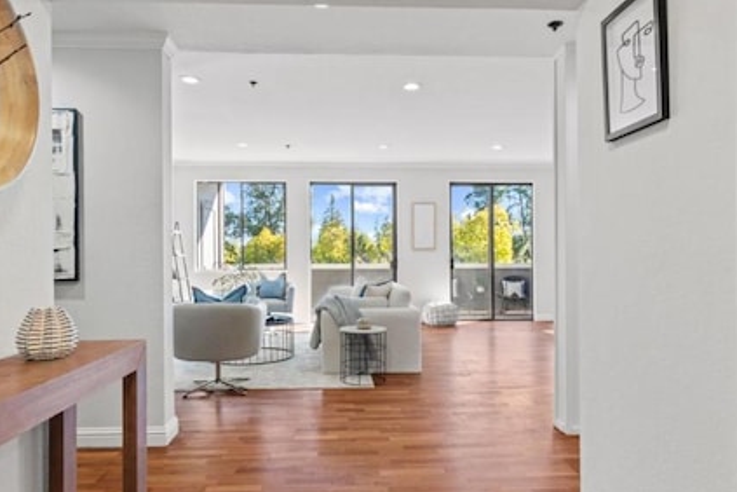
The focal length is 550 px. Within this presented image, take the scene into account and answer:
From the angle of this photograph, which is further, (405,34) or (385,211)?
(385,211)

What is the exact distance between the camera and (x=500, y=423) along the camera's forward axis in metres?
3.70

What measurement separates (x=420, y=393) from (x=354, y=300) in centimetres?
152

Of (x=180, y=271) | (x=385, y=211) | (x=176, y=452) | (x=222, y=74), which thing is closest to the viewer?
(x=176, y=452)

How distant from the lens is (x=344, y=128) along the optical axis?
640cm

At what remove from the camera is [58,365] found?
156 centimetres

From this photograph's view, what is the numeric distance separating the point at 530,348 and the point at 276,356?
3038 millimetres

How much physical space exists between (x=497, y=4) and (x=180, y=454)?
9.32 feet

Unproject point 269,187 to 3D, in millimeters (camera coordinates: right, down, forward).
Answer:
(-1676, -973, 9199)

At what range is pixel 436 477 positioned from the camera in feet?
9.19

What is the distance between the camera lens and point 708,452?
4.63 ft

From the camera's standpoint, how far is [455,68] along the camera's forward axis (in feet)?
14.1

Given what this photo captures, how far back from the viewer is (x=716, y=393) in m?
1.38

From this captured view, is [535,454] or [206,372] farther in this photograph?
[206,372]

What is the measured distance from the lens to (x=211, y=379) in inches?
197

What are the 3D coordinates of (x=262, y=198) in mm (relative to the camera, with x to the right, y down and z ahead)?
(-1794, -798, 9200)

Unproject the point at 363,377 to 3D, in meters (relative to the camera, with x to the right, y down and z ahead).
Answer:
(-0.05, 1.21, 5.02)

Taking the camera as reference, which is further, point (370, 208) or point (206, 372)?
point (370, 208)

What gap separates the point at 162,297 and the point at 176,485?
3.68 feet

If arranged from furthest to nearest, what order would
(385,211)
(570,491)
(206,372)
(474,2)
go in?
(385,211)
(206,372)
(570,491)
(474,2)

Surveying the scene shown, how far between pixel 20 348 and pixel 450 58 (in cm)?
336

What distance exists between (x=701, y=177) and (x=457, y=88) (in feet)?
11.7

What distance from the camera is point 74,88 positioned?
3.30 meters
